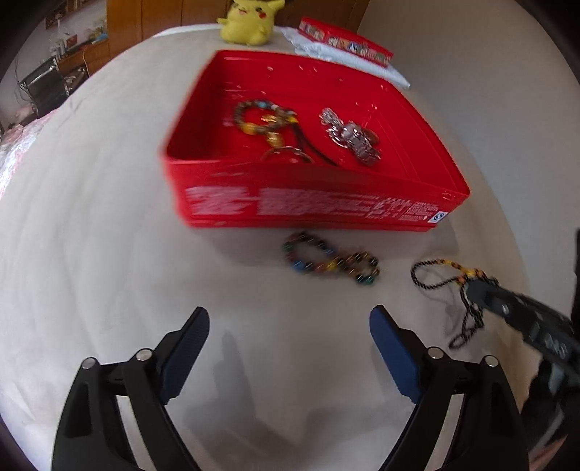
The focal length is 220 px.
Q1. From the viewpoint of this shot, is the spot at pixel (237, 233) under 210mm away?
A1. Yes.

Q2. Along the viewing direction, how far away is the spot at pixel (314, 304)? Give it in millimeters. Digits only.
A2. 152

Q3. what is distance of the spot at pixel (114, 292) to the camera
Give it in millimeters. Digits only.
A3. 121

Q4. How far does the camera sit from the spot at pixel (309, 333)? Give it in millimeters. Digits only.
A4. 143

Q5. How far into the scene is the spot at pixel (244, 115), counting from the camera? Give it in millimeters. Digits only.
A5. 226

